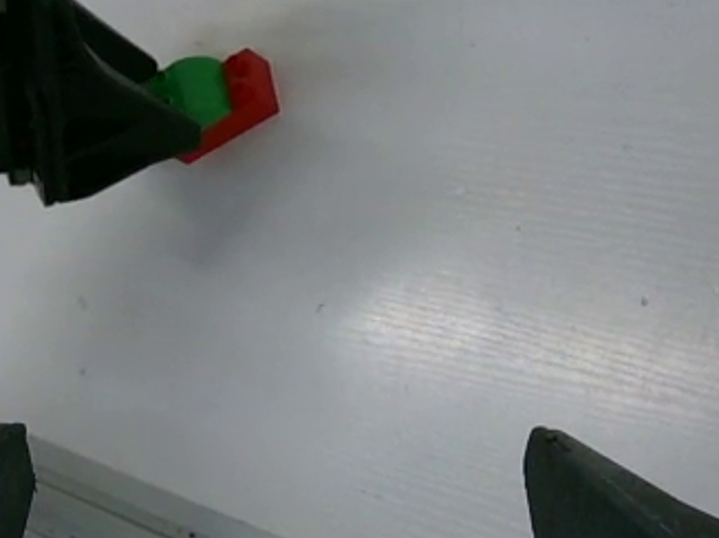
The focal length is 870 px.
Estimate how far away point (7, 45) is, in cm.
33.9
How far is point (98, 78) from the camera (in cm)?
36.1
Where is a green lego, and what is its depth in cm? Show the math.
Position in the image: (192, 87)
Endpoints: (170, 66), (230, 107)
Size in pixels = sqrt((230 - 170)^2 + (107 - 66)^2) = 73 px
Real size ≈ 3.6 cm
Depth = focal length * real size / size in pixels = 870 * 3.6 / 73 = 42.9 cm
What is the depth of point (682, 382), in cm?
31.4
